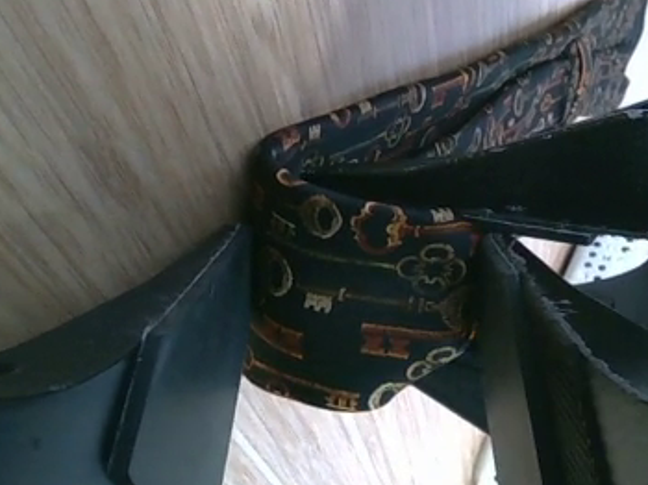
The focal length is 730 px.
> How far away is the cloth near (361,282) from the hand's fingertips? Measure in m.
0.014 m, roughly.
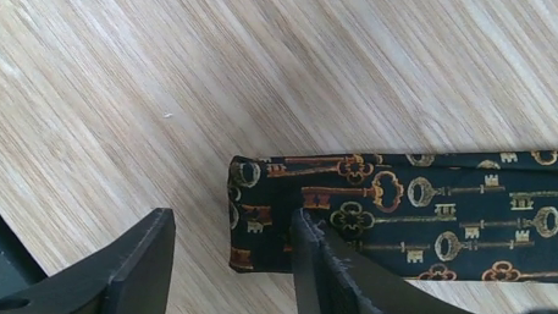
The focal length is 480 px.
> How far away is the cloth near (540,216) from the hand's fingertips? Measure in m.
0.094 m, roughly.
